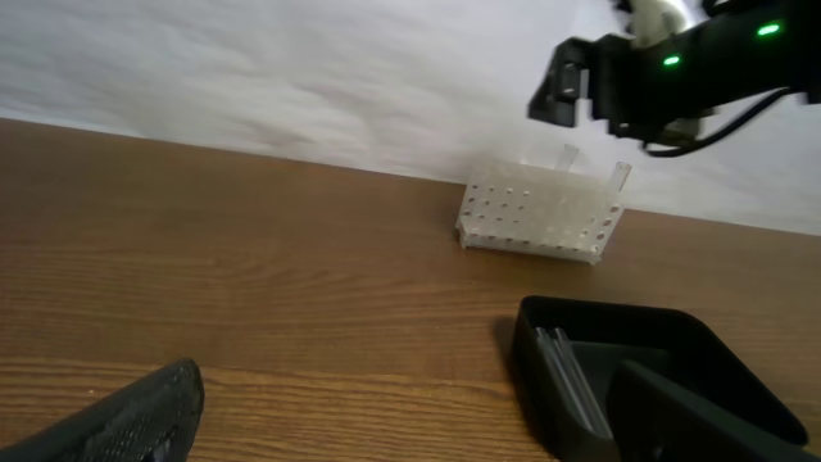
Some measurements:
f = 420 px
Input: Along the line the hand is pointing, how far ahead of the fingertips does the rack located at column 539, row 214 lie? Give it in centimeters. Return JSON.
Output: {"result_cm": 38}
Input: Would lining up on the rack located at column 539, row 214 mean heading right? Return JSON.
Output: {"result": true}
